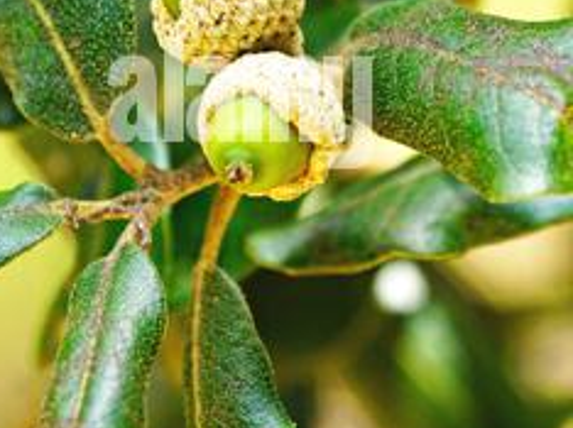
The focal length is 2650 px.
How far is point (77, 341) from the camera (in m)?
0.262
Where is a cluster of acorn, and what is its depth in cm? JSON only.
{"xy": [250, 47], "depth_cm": 27.9}
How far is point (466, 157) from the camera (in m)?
0.261
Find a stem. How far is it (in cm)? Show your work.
Pixel: (216, 228)
Edges: (199, 280), (231, 189)
Apparent span = √((231 - 199)² + (280 - 189)²) = 96 px
Actual span ≈ 1.0 cm
Depth = focal length · actual span / apparent span = 2650 · 1.0 / 96 = 27.6 cm
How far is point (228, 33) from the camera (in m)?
0.275
